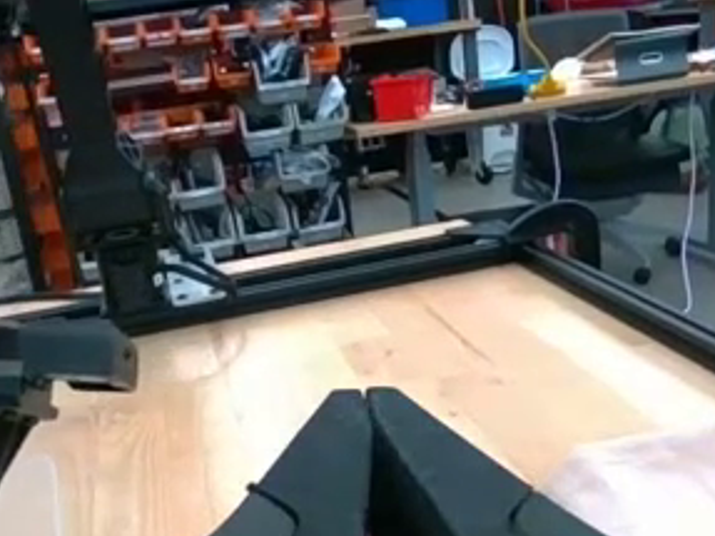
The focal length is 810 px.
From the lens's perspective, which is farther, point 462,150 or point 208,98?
point 462,150

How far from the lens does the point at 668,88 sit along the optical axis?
7.927 ft

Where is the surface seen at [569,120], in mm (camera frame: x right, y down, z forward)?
(707, -497, 2803)

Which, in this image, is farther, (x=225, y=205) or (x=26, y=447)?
(x=225, y=205)

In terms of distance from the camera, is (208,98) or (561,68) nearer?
(208,98)

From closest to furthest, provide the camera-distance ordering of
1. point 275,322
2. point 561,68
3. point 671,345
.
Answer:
point 671,345 → point 275,322 → point 561,68

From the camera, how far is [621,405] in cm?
50.2

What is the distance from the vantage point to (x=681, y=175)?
302.6 centimetres

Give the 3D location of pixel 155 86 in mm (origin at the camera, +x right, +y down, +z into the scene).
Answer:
(-545, -487, 2117)

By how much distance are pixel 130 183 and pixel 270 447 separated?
11.11 inches

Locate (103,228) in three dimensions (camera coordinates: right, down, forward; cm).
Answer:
(-22.0, -3.4, 67.4)

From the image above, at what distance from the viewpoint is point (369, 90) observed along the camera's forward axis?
7.634ft

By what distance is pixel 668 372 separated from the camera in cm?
53.4

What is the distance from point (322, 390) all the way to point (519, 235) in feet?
0.986

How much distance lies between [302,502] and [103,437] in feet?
1.615

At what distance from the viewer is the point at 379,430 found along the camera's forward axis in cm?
8.9

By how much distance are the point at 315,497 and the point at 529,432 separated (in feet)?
1.405

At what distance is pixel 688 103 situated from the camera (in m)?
3.032

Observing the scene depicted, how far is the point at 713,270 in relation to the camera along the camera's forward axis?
300.8 centimetres

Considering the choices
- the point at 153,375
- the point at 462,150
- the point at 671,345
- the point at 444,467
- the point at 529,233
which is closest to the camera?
the point at 444,467

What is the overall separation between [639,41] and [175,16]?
1.357 metres

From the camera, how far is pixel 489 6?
15.499 feet

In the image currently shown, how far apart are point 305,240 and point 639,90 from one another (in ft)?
3.480
